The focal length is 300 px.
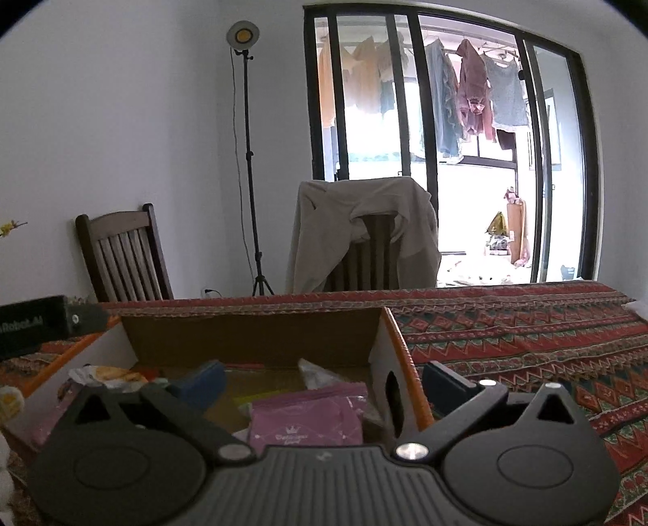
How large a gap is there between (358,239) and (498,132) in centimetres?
299.5

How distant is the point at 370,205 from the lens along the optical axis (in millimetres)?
1045

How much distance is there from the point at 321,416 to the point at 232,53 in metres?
2.121

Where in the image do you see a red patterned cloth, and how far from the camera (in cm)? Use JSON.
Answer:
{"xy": [527, 336], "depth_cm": 33.6}

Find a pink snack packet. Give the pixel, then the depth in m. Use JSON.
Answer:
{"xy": [308, 417], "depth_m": 0.153}

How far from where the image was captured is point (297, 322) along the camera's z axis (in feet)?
1.002

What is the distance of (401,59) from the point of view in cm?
166.3

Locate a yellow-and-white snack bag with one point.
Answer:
(109, 375)

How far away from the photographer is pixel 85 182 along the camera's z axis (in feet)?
2.264

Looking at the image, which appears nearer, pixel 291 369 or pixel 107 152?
pixel 291 369

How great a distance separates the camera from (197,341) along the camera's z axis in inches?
12.50

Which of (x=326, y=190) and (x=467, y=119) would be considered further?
(x=467, y=119)

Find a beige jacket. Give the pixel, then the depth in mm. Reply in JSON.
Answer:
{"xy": [365, 234], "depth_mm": 1061}

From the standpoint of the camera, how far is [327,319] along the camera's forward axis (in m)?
0.303

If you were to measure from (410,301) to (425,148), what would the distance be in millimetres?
1611

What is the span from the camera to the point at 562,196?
1.876 metres

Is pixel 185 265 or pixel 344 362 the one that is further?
pixel 185 265

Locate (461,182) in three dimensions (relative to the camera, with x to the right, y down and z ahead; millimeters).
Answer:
(1599, -968, 3205)

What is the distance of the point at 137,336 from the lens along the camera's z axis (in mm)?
322

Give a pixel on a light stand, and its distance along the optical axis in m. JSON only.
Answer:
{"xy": [247, 161], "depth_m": 1.653}

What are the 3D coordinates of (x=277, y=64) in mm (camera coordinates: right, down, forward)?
(-297, -1287, 1623)

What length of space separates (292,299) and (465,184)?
3349mm
